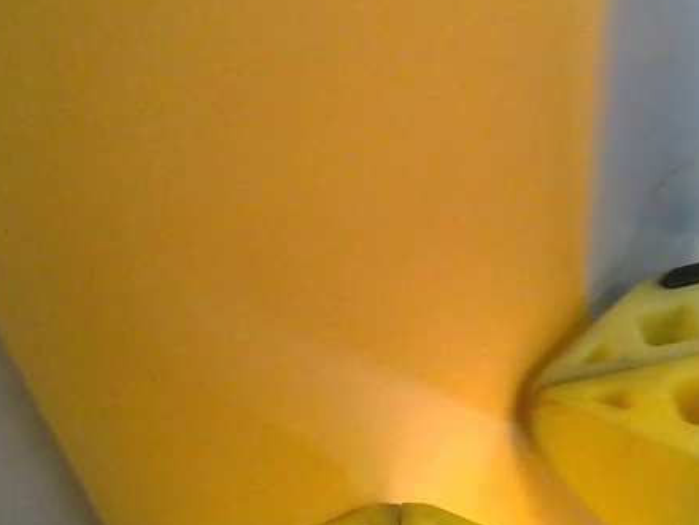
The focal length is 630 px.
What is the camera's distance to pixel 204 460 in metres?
0.073

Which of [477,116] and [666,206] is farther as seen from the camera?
[666,206]

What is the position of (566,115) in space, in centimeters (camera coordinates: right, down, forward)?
(3.8, -2.6, 10.9)

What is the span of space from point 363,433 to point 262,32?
2.17 inches

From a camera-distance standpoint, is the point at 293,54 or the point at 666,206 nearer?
the point at 293,54

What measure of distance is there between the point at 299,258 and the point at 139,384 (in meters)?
0.023

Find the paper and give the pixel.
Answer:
(280, 210)

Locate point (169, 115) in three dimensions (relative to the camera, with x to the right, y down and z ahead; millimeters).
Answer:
(-18, -14, 63)

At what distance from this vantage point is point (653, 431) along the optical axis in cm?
9.5

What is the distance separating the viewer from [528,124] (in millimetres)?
103

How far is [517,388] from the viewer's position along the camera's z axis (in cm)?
11.7

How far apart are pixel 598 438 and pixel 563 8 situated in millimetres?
72

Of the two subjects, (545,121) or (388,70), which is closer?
(388,70)

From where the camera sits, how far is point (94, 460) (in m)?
0.064

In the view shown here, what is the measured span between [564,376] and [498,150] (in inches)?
1.70

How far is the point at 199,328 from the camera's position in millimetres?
70

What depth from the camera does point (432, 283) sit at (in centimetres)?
9.4

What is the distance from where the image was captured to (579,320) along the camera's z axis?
0.127 m
